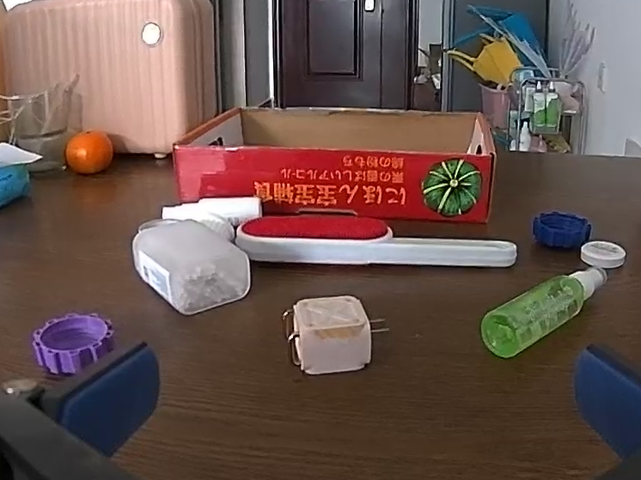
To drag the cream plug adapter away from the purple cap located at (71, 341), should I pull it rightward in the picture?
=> yes
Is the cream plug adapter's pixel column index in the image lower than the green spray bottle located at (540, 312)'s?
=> yes
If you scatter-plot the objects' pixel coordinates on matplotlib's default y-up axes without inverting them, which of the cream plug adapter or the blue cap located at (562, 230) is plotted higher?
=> the cream plug adapter
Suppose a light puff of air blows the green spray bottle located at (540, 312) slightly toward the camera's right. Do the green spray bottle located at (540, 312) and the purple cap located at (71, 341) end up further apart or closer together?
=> further apart
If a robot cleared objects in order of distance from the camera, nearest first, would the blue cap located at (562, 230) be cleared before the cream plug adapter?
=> no
